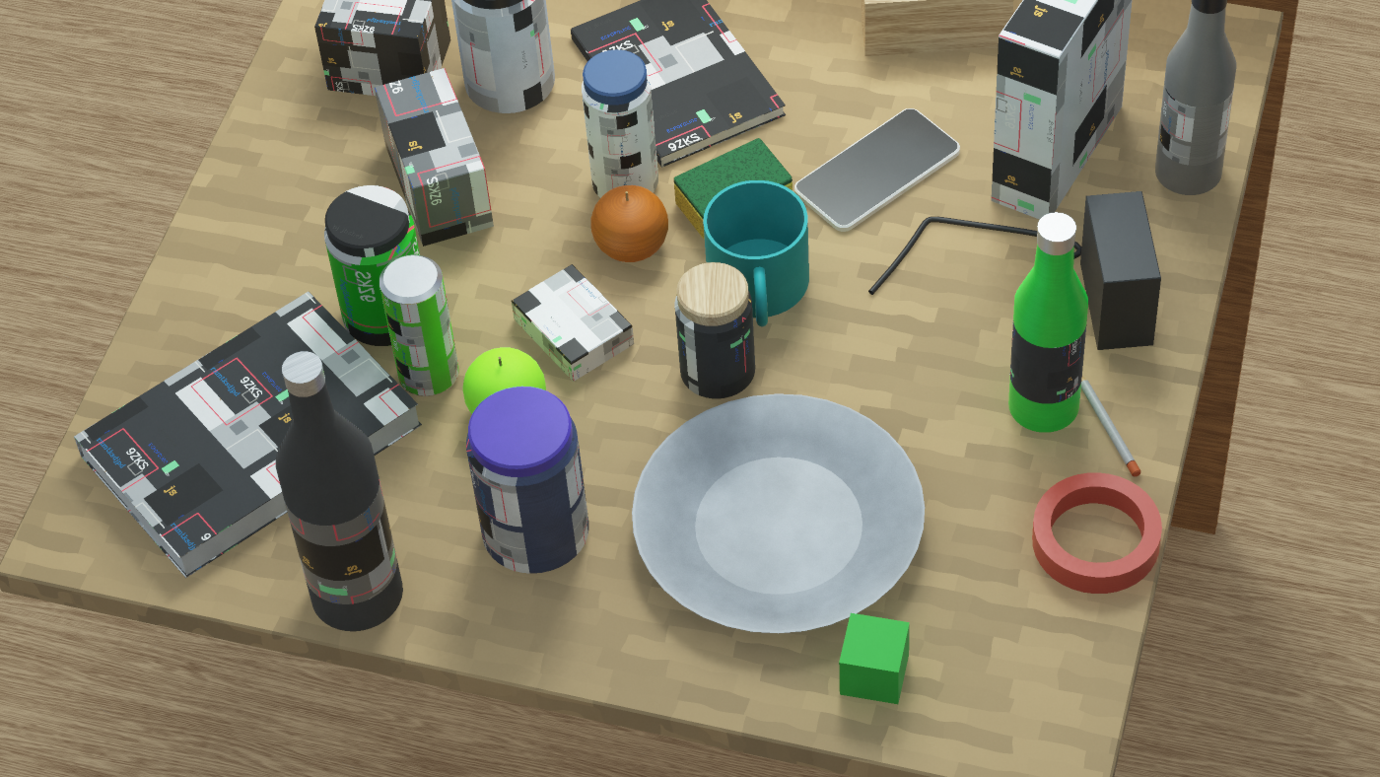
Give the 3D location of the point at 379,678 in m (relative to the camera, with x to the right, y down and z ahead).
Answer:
(-0.360, 0.336, 3.490)

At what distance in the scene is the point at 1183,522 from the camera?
11.660ft

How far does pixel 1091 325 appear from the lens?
2.613 meters

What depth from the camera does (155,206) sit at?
12.977ft

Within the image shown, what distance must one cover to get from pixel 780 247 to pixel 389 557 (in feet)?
1.602

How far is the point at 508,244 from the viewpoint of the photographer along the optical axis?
270.2 centimetres

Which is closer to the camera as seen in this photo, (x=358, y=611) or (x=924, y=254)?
(x=358, y=611)

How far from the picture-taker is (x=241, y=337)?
261.3 cm

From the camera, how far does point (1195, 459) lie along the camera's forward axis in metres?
3.453

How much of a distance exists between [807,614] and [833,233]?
0.418 metres

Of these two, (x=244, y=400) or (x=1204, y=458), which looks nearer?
(x=244, y=400)

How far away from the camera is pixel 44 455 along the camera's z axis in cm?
371.4

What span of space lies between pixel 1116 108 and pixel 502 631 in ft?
2.518

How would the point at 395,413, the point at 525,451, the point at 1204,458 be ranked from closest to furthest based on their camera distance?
the point at 525,451
the point at 395,413
the point at 1204,458

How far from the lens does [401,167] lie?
2.684m

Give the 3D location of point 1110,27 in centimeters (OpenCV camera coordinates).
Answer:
(36.6, -31.5, 262.7)

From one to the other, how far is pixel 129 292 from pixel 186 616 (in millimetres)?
1457

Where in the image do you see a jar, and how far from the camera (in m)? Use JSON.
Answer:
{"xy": [527, 479], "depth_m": 2.378}
